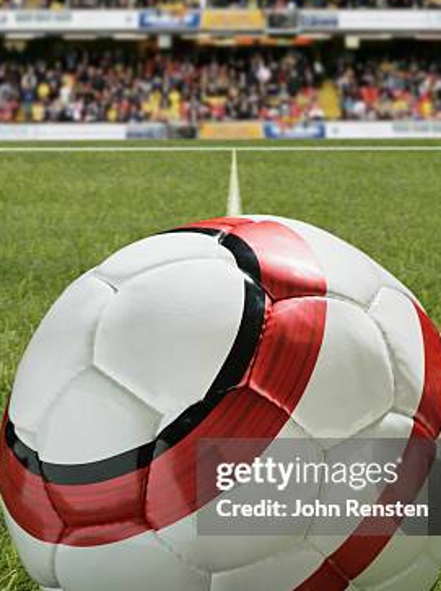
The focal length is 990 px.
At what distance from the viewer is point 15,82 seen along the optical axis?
2864 cm

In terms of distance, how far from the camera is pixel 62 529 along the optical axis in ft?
4.62

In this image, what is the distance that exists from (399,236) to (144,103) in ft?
72.1

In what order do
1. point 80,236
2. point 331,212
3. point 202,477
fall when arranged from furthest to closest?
point 331,212, point 80,236, point 202,477

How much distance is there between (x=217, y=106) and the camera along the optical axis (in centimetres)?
2744

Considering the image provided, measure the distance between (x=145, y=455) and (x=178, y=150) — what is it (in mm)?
17387

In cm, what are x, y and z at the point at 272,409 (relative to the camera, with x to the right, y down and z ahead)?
(7, 16, 136)

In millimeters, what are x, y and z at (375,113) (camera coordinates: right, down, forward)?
(4283, -5045, 27459)

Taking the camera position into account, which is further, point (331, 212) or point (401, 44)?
point (401, 44)

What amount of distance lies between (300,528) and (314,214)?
21.9 feet

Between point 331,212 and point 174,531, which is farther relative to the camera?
point 331,212

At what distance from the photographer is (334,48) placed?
2937cm

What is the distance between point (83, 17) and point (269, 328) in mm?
27174

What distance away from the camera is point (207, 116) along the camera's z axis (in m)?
27.1

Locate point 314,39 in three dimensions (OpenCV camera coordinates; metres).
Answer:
(2.74, -7.42, 28.87)

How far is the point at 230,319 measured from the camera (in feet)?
4.65

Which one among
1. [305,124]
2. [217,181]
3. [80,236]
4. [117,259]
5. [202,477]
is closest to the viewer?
[202,477]

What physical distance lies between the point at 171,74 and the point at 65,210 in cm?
2160

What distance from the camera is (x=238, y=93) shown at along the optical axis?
27.9 m

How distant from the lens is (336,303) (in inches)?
58.5

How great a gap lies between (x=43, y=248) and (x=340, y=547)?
4659 millimetres

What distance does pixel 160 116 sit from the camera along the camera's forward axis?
1075 inches
